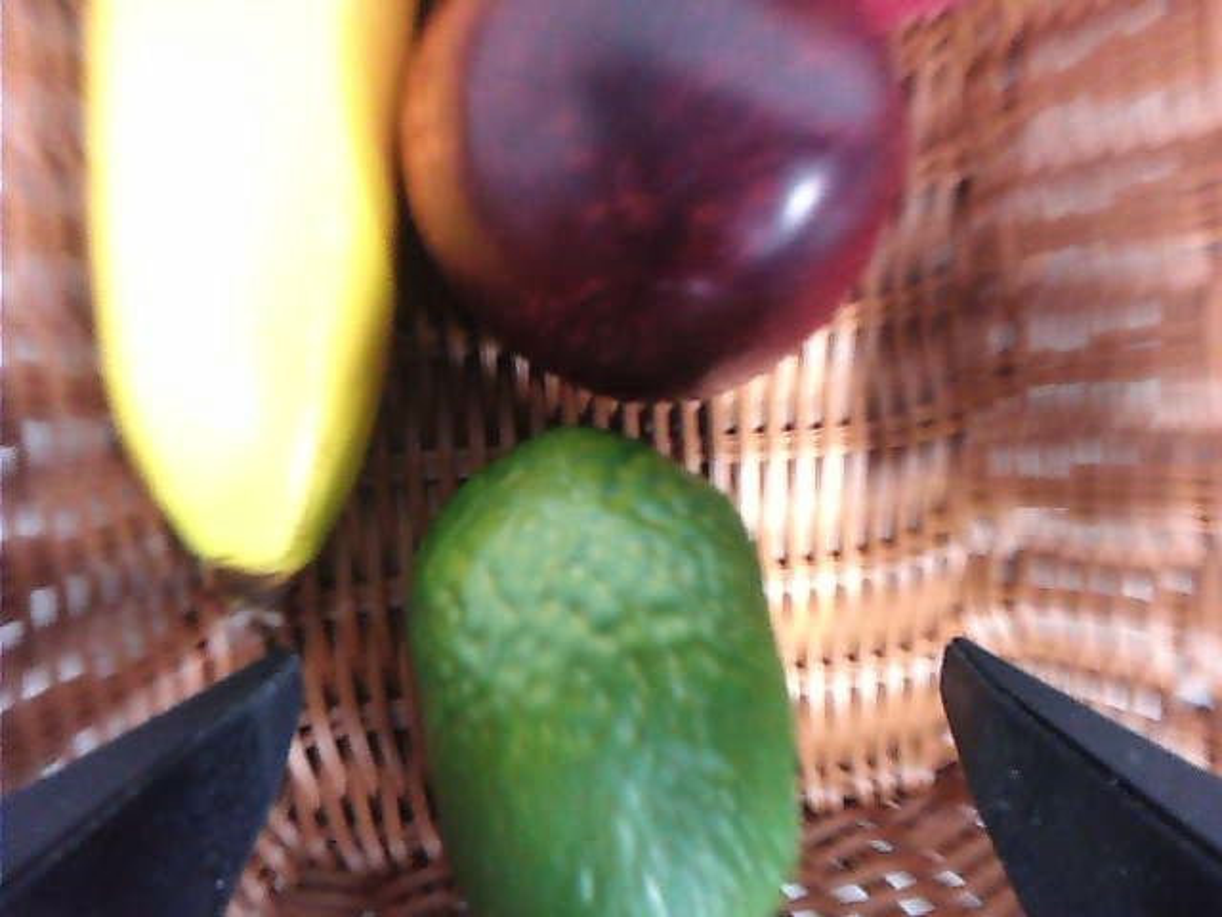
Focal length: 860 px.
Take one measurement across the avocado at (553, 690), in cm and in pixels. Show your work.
True size ≈ 4.8 cm
Edges: (423, 711), (778, 654)
Apparent size = √((778 − 423)² + (711 − 654)²) = 360 px
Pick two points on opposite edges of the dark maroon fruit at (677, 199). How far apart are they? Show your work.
True size ≈ 6.3 cm
Edges: (411, 199), (898, 199)
Apparent size = 898 − 411 = 487 px
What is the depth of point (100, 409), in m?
0.123
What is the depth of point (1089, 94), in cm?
13.2
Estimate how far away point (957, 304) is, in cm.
15.9
